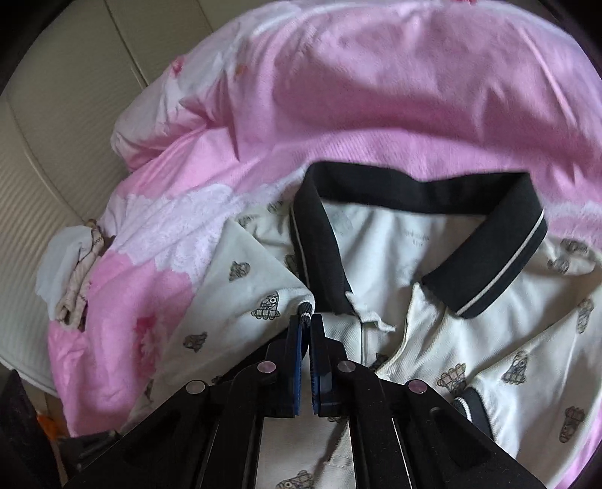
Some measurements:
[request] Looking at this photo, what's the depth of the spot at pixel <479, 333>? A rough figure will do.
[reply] 0.09 m
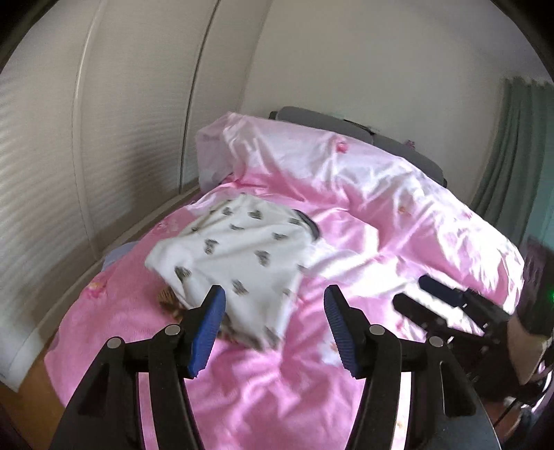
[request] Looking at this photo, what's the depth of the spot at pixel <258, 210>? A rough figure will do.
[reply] 0.34 m
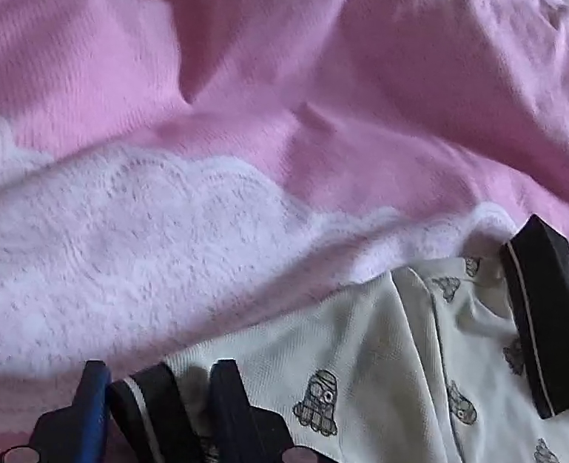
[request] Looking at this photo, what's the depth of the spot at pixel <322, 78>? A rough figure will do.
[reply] 0.28 m
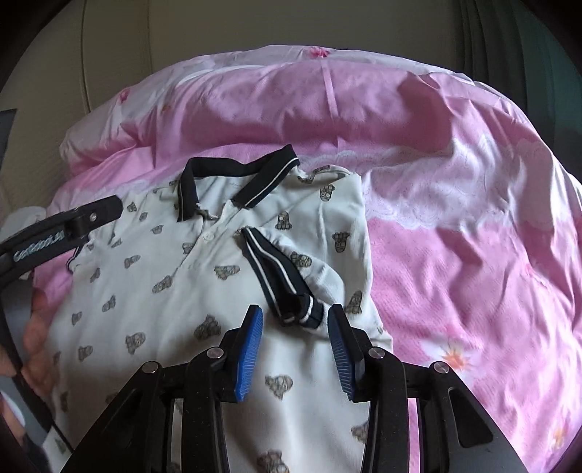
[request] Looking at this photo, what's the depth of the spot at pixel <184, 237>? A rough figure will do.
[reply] 0.23 m
